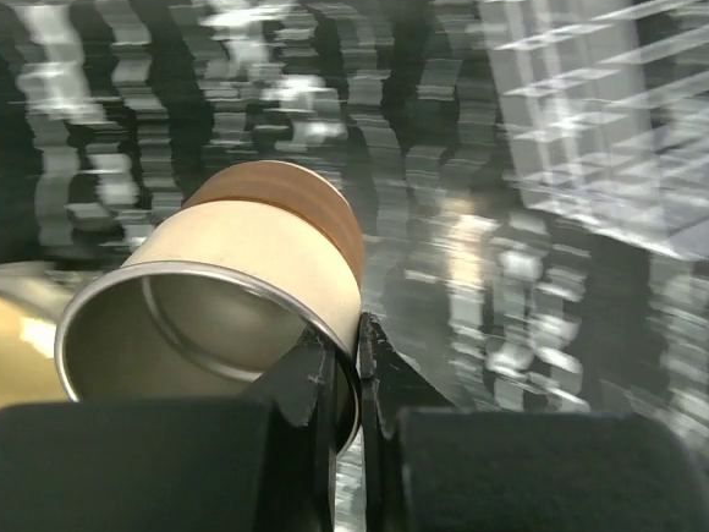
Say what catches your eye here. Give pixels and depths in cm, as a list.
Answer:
- cream cup [229, 268]: 10.6 cm

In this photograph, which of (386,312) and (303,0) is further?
(386,312)

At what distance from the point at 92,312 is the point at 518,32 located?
1.070ft

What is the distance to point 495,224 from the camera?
0.347 m

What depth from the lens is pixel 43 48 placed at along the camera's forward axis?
253 millimetres

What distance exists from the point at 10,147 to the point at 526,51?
33.0 centimetres

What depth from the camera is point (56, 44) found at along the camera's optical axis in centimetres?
25.5

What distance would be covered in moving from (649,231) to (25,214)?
0.446m

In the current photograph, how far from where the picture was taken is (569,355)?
0.385m

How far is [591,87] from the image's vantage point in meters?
0.352

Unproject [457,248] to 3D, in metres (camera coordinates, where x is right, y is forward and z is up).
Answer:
(0.074, 0.341, 0.012)

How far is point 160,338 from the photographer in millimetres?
153

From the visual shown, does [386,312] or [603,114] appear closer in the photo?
[386,312]

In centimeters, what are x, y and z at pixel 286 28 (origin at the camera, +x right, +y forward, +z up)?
(-4.1, 28.6, 14.4)

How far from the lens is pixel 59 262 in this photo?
0.889 ft

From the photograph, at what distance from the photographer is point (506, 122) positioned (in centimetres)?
33.7

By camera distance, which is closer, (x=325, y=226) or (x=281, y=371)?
(x=281, y=371)

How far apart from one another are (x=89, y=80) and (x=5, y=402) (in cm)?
18.8
